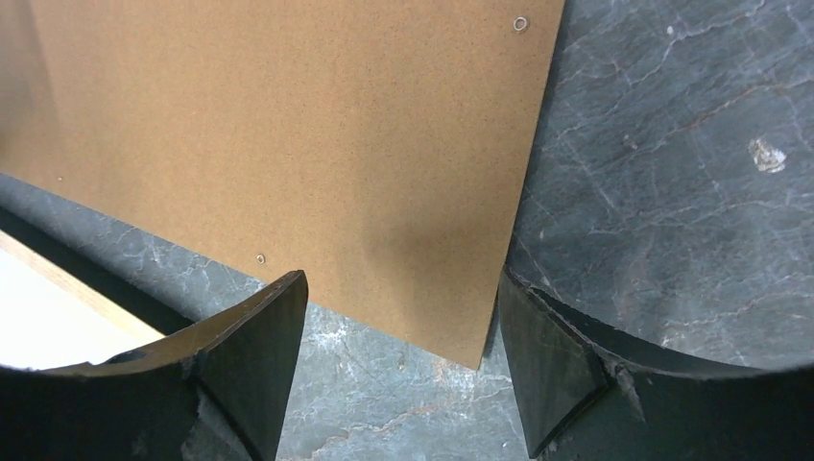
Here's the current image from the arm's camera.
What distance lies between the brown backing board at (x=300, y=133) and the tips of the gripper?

8 centimeters

